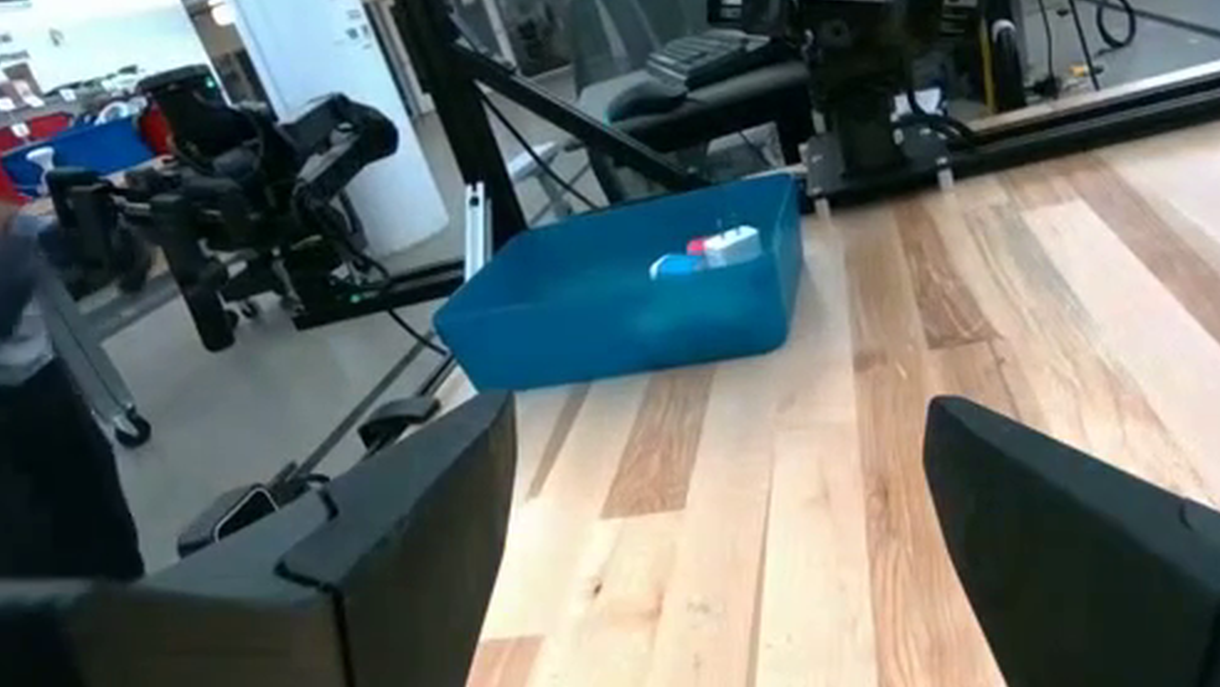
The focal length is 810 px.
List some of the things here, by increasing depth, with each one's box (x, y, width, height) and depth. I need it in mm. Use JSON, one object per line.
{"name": "blue plastic bin", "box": [434, 174, 367, 215], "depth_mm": 701}
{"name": "blue plastic bin", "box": [0, 119, 154, 77], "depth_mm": 3399}

